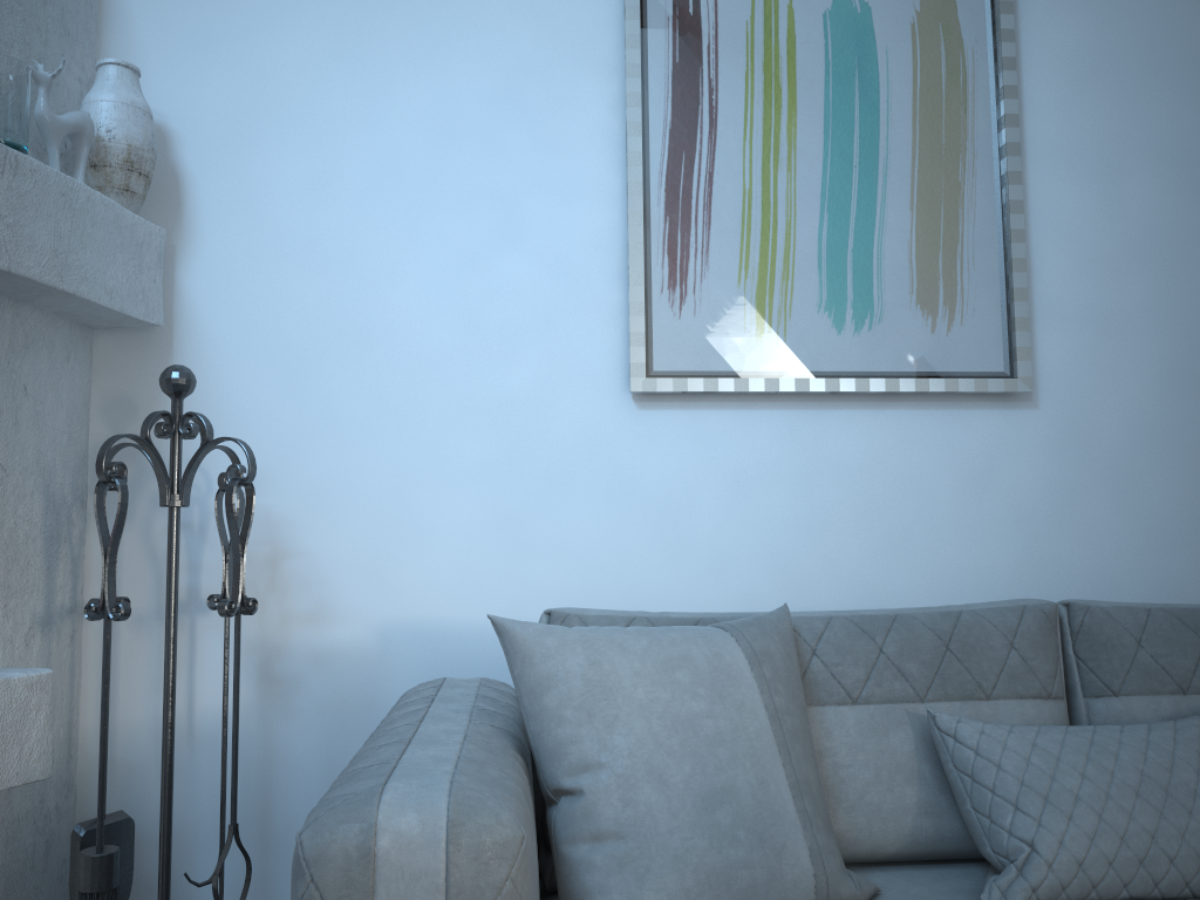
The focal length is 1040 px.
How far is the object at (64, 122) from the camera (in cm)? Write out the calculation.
Endpoints: (41, 64), (80, 183)
Real size ≈ 25.1 cm
Size in pixels = √((80 − 41)² + (183 − 64)²) = 125 px
Distance from the camera = focal length × real size / size in pixels = 1040 × 25.1 / 125 = 208.8 cm
